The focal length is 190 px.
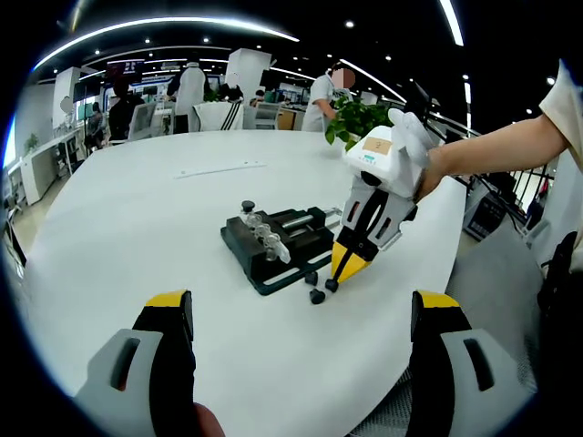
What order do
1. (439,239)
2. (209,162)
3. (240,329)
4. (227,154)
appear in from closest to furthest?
(240,329) → (439,239) → (209,162) → (227,154)

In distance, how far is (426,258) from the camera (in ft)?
1.068

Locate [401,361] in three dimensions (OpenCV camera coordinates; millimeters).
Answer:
(117, 170, 148)

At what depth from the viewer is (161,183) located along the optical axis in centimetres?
38.3

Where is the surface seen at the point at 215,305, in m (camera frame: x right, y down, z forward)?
(-0.092, 0.103, 0.184)

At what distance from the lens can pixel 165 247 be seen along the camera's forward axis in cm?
23.3

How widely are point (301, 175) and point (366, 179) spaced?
1.321 ft

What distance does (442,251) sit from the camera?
0.353m

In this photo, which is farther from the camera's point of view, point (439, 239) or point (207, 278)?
point (439, 239)

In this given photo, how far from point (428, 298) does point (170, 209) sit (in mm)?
391

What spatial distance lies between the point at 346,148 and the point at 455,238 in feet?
1.687

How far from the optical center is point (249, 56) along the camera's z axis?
339.0 centimetres

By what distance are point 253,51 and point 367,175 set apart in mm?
5131

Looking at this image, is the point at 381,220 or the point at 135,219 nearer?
the point at 381,220

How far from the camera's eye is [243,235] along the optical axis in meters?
0.234

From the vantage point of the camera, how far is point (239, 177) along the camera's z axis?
1.556 feet

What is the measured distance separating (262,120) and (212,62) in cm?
374.7

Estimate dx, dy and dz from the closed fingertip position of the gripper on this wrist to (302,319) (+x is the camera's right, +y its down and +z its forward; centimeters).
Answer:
(0.2, 6.0, 7.7)

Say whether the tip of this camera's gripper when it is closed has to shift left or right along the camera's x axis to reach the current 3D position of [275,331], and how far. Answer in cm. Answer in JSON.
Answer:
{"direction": "left", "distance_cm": 2.7}

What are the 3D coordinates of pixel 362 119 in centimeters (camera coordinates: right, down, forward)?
(24.3, -35.4, 65.0)

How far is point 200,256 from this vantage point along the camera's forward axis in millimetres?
239

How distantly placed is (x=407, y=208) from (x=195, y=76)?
2214 millimetres

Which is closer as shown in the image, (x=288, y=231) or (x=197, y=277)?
(x=197, y=277)

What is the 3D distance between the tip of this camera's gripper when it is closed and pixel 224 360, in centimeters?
11.0

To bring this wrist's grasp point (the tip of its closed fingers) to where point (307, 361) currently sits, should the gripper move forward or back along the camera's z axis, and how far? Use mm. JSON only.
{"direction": "forward", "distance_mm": 33}

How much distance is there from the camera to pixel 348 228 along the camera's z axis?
0.752ft

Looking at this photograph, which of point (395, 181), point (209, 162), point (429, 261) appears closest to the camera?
point (395, 181)
